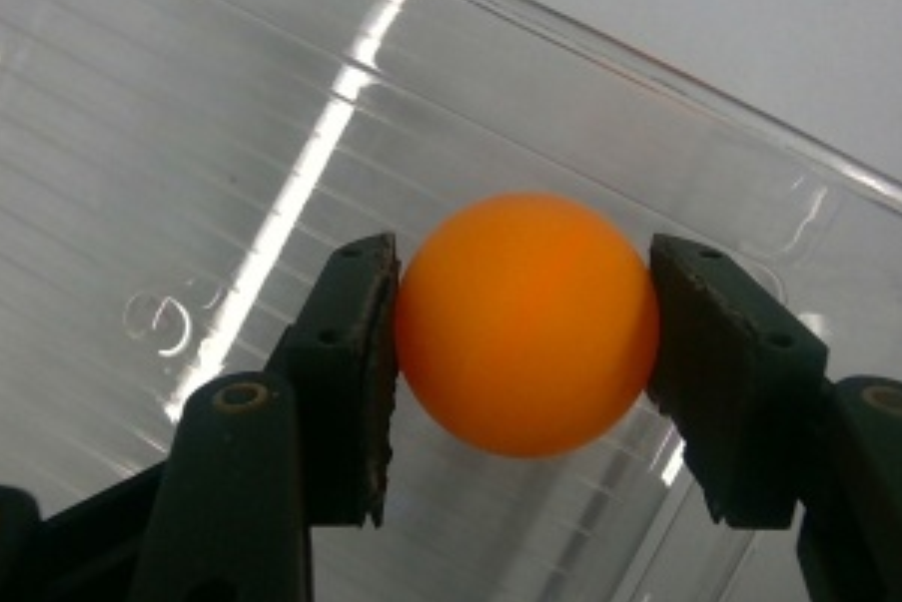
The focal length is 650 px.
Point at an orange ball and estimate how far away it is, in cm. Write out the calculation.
Location: (525, 303)
Opposite edges: (435, 232), (619, 417)
Apparent size = √((619 - 435)² + (417 - 232)²) = 261 px
Actual size ≈ 3.3 cm
Depth = focal length × actual size / apparent size = 650 × 3.3 / 261 = 8.2 cm
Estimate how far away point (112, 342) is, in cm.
16.4
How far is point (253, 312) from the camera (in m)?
0.160
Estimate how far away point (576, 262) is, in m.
0.080
